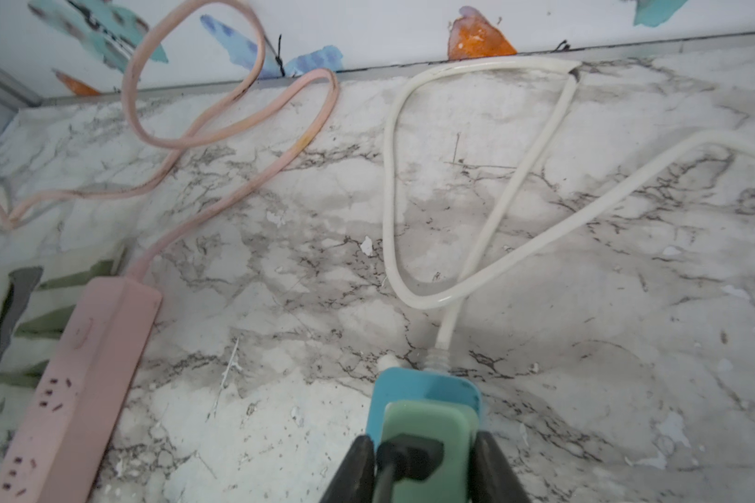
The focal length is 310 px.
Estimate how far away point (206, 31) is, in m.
0.305
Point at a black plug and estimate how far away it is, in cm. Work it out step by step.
Location: (413, 453)
Edge pixels: (375, 457), (442, 457)
Size in the image = 442 - 375 = 67 px
Actual size ~ 1.7 cm
Distance from the camera = focal length * actual size / size in the image = 310 * 1.7 / 67 = 7.9 cm
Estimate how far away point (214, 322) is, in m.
0.217
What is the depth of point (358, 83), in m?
0.266
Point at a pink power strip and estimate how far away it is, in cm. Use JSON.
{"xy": [61, 422], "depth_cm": 18.5}
